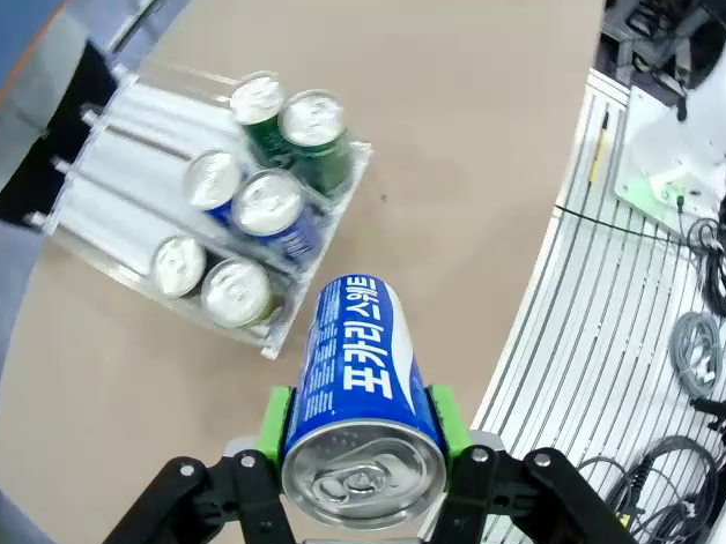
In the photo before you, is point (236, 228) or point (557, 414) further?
point (557, 414)

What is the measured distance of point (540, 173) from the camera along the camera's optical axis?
45.3cm

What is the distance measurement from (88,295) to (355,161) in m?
0.366

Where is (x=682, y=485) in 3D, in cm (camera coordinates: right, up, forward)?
(56.0, -37.2, 50.0)

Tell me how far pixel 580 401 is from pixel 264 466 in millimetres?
577

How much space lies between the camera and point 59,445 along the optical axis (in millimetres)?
412

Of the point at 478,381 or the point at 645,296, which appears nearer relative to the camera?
the point at 478,381

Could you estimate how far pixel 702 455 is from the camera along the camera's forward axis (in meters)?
0.491

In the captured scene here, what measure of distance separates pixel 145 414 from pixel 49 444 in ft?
0.602

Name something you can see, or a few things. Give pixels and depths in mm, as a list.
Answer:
- blue can [356,371]: 126 mm

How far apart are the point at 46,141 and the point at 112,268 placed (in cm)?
26.8

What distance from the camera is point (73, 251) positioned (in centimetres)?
44.9

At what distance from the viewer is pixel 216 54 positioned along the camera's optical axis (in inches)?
19.11

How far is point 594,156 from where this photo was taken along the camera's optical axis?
0.601 m

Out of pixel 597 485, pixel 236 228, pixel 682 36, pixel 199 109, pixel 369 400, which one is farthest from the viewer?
pixel 682 36

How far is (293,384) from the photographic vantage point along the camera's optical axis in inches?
16.60

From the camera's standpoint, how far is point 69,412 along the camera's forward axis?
41.8 cm

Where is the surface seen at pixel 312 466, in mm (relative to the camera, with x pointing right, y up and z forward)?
(-14, -55, 109)
